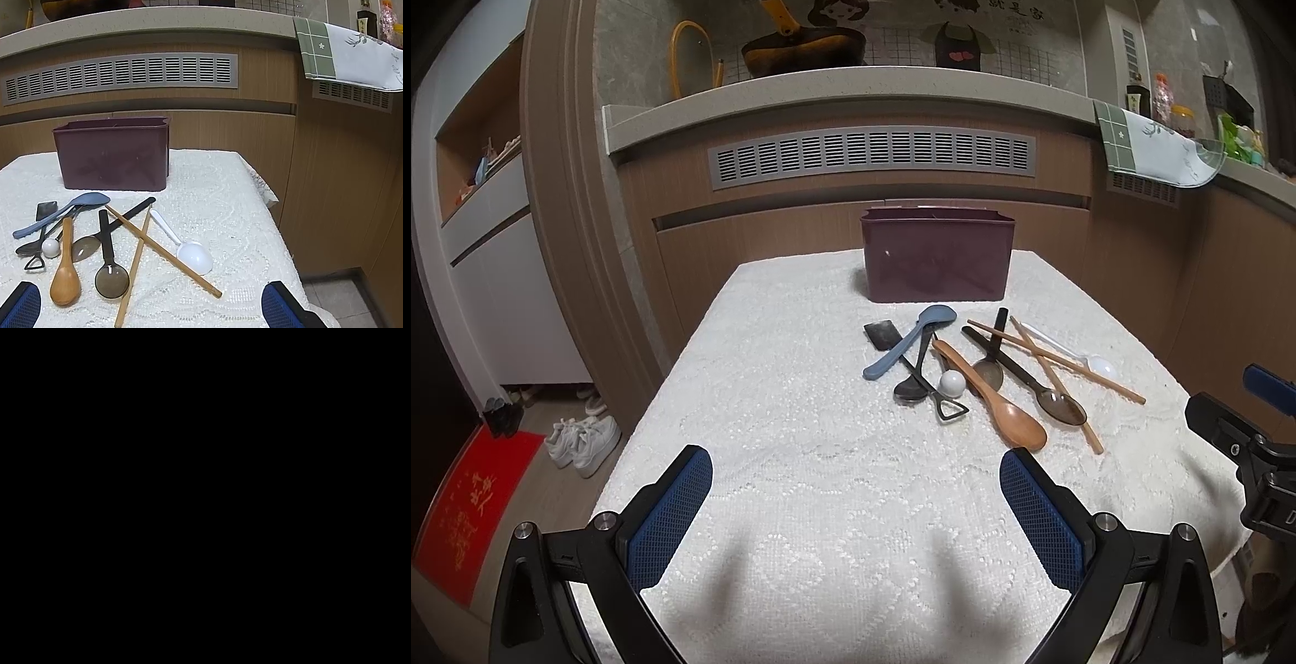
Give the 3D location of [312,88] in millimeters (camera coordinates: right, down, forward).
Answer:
(279, -191, 595)

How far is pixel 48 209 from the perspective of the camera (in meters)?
0.327

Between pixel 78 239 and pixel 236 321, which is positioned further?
pixel 78 239

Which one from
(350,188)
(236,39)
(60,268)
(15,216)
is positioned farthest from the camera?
(350,188)

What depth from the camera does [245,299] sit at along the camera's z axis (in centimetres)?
21.2

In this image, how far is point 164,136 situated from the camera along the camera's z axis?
386mm

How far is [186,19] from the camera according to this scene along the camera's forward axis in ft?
1.651

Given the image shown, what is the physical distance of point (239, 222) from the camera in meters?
0.336

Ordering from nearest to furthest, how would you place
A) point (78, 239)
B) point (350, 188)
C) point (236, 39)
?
point (78, 239) → point (236, 39) → point (350, 188)

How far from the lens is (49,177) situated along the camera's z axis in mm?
446

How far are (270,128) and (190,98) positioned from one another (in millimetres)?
202

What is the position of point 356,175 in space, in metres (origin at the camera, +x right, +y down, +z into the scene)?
(0.460, 0.015, 0.676)

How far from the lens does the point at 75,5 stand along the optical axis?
2.051 ft

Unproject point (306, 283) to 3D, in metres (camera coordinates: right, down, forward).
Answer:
(0.423, 0.433, 0.884)

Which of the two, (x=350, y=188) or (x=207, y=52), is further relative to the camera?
(x=350, y=188)

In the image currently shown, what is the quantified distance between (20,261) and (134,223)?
0.151 metres

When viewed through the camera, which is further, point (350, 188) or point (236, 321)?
point (350, 188)

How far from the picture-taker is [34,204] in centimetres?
35.3

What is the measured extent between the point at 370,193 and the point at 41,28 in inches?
39.11

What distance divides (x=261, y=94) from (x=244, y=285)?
46.8 centimetres

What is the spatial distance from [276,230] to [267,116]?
0.354 m

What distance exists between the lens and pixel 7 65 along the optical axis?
50.5 cm

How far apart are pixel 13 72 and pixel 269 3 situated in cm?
104.6
